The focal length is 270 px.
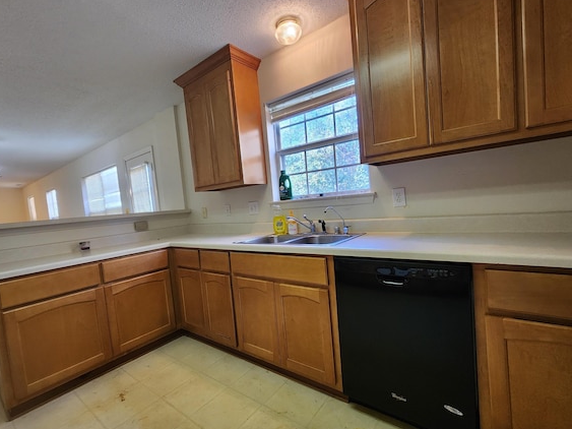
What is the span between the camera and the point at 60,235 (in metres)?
2.17

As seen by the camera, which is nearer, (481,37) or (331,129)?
(481,37)

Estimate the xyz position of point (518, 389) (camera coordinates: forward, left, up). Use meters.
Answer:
(1.04, -0.87, -0.66)

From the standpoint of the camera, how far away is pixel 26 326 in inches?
63.4

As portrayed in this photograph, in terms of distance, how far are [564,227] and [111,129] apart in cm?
459

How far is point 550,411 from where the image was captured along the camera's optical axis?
99 centimetres

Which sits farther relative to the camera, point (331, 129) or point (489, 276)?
point (331, 129)

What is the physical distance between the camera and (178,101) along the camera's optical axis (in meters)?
3.01

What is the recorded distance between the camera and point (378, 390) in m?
1.37

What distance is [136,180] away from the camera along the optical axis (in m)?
3.87

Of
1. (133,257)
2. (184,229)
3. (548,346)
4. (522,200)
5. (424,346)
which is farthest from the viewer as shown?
(184,229)

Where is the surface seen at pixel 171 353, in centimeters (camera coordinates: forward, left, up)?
(220, 94, -114)

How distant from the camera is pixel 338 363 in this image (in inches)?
59.4

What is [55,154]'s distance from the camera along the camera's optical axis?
472 cm

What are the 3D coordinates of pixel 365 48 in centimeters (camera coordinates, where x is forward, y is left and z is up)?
(151, -43, 90)

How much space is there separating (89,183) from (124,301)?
164 inches

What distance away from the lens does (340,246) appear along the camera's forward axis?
1447mm

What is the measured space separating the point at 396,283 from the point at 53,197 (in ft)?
27.2

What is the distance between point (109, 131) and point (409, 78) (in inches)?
156

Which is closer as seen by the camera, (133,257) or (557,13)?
(557,13)

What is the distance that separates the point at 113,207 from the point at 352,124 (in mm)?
4343

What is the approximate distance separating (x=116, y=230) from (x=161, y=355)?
1.20m

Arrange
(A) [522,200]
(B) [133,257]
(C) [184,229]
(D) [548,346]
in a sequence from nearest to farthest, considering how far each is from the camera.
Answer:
1. (D) [548,346]
2. (A) [522,200]
3. (B) [133,257]
4. (C) [184,229]
